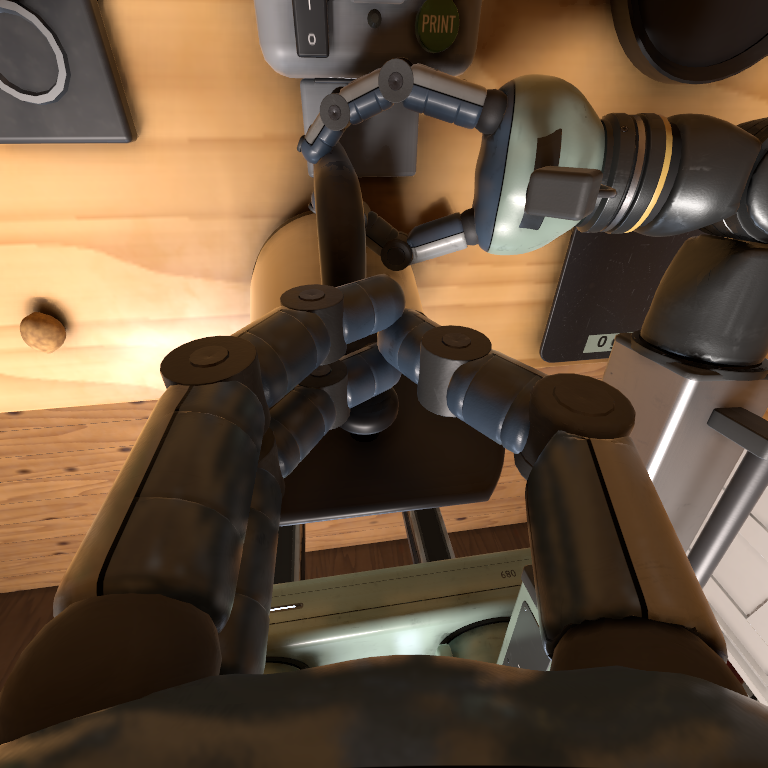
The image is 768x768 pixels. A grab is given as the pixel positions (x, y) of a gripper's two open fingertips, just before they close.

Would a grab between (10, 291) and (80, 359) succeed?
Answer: Yes

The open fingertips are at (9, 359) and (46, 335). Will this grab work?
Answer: No

